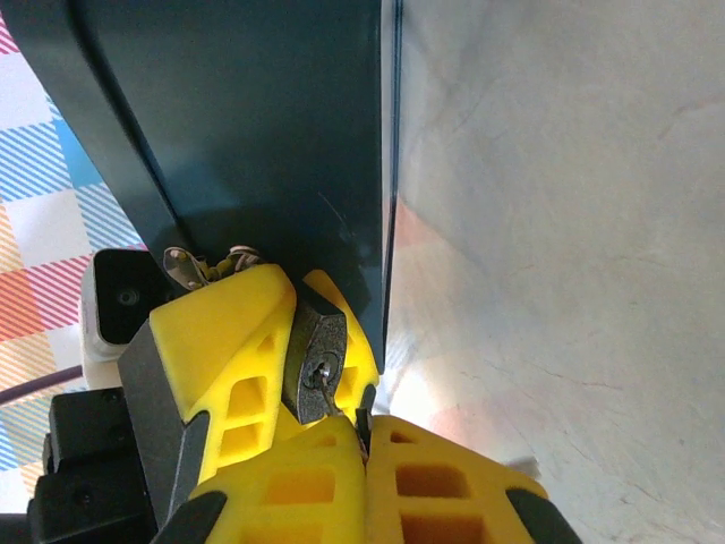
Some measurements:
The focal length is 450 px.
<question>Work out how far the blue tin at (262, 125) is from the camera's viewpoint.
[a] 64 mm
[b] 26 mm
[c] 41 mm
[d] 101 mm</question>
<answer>d</answer>
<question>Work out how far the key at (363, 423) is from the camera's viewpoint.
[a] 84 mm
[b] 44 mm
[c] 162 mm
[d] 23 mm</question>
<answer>a</answer>
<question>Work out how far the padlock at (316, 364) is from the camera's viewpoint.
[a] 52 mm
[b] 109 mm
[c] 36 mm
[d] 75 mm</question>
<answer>b</answer>
